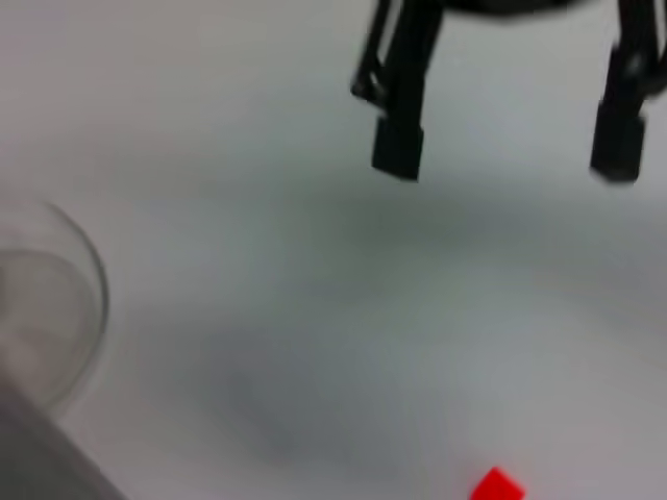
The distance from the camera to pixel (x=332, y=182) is 0.348 metres.
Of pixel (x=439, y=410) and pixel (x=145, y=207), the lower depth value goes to pixel (x=439, y=410).
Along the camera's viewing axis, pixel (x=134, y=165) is 0.374 metres out.
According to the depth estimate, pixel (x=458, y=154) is 0.348 metres from the camera.
